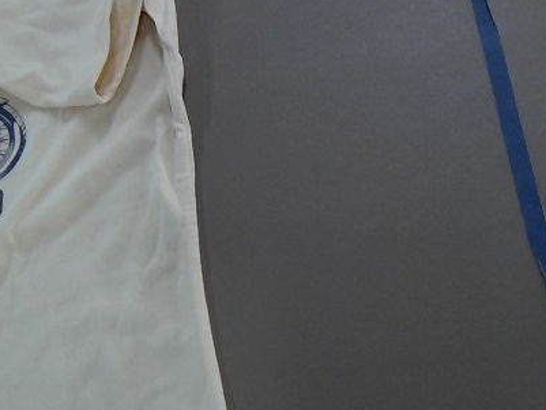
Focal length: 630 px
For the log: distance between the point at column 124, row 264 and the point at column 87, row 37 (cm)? About 14.0 cm
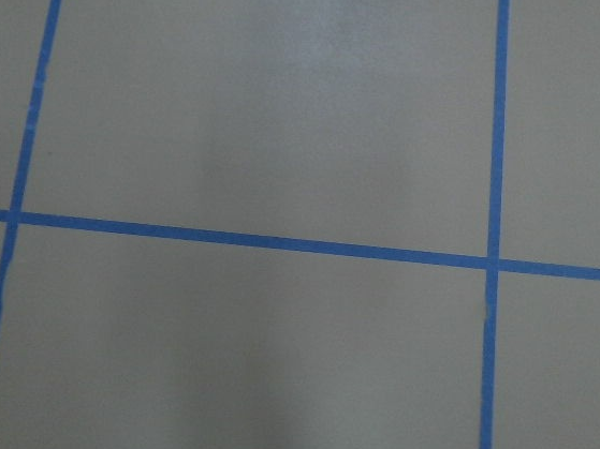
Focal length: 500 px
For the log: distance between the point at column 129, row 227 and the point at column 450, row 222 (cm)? About 26.9 cm
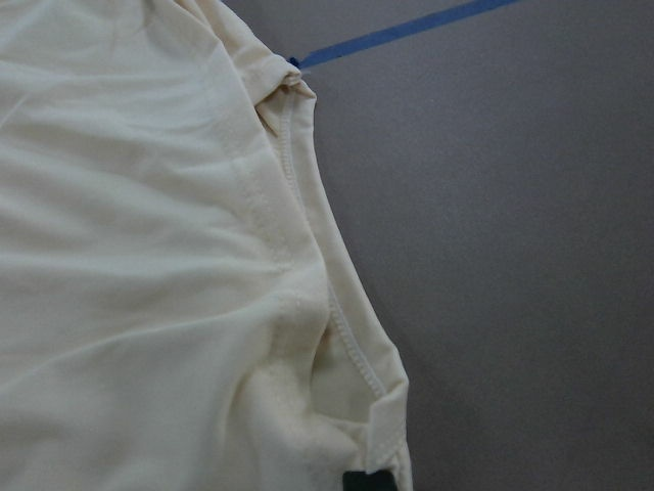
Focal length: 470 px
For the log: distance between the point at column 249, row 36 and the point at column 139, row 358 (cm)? About 17.7 cm
